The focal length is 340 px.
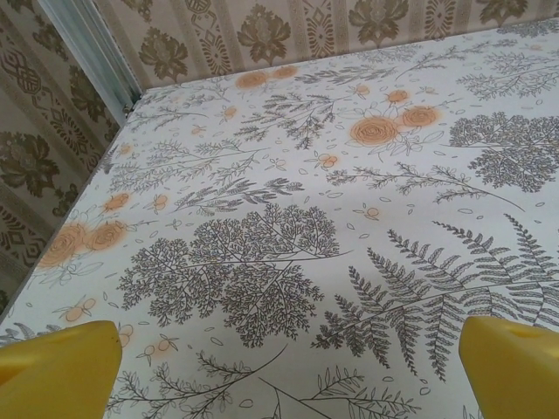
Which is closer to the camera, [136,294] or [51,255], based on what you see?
[136,294]

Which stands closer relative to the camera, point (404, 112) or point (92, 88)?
point (404, 112)

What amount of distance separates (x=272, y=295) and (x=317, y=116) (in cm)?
18.9

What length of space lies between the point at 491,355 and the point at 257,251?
169 millimetres

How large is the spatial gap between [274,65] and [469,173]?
315mm

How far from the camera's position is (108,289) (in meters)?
0.240

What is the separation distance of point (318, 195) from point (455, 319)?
0.124 metres

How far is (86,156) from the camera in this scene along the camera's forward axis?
1.416 feet

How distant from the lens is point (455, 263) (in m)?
0.199

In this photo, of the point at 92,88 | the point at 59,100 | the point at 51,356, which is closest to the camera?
the point at 51,356

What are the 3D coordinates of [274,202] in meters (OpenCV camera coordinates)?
(-0.006, -0.006, 0.263)

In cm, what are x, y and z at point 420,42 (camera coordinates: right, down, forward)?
(15.8, -19.2, 38.5)

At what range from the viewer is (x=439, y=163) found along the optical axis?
0.254m

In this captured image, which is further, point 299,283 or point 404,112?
point 404,112

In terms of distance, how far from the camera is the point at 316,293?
0.671ft

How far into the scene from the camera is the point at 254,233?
247mm

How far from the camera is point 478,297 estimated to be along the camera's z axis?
0.183 meters

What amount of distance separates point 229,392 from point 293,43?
1.347 ft

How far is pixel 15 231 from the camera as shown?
13.06 inches

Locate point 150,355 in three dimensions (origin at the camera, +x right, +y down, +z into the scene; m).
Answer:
(-0.078, 0.086, 0.200)

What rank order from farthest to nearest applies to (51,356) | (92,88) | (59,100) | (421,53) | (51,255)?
(92,88) > (59,100) > (421,53) > (51,255) > (51,356)

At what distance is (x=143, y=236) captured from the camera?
0.268m

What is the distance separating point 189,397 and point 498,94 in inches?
13.05
